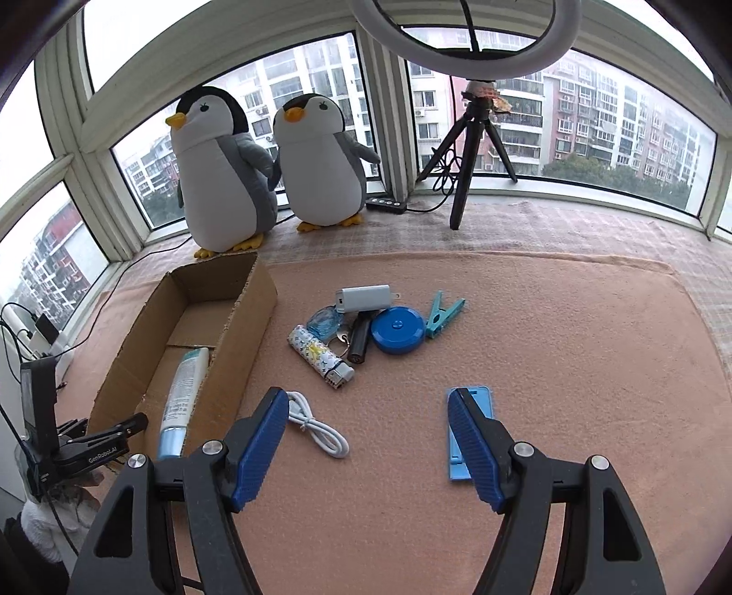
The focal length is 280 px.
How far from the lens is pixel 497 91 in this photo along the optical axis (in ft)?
0.806

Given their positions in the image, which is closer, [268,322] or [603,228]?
[268,322]

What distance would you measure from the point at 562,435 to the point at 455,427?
0.161m

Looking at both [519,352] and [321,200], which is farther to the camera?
[321,200]

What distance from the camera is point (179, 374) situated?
243mm

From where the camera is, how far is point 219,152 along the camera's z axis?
333 millimetres

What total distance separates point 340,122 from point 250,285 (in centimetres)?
26.2

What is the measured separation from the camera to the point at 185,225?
555 millimetres

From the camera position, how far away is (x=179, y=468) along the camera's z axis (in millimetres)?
62

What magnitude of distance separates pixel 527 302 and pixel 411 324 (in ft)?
0.444

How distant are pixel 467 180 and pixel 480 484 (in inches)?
14.87

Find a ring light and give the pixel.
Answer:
[466,32]

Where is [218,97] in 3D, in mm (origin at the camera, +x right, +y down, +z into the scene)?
(-231, -341, 293)

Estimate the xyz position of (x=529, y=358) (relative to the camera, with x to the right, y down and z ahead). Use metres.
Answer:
(0.150, 0.038, 0.231)

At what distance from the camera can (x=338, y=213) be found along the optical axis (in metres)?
0.409

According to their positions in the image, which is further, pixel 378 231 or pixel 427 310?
pixel 378 231

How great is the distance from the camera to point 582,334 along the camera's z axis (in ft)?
0.765

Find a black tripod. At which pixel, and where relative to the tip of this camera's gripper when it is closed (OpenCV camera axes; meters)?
[466,155], offset (0.134, -0.258, 0.195)

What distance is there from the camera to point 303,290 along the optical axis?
0.339 m
